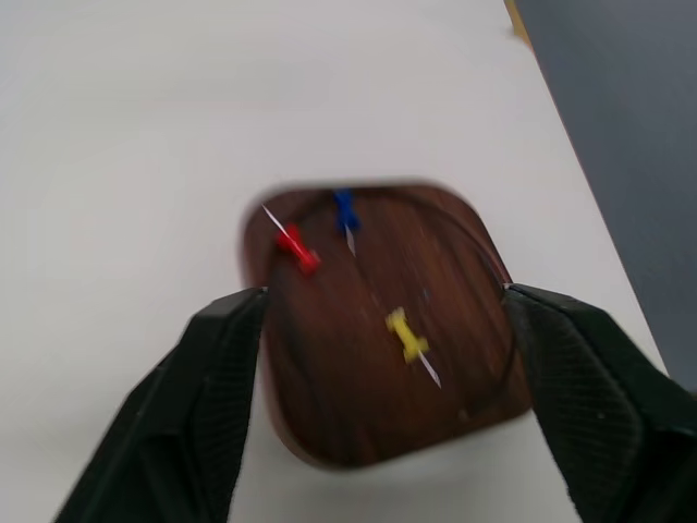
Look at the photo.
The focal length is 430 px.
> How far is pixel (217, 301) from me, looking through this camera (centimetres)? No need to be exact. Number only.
9
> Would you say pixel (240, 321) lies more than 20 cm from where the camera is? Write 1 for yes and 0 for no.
0
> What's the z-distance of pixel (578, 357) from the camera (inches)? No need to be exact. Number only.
3
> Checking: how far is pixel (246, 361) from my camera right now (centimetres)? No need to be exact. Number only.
8
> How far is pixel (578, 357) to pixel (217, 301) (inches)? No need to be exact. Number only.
3
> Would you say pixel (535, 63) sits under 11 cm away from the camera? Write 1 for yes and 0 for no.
0
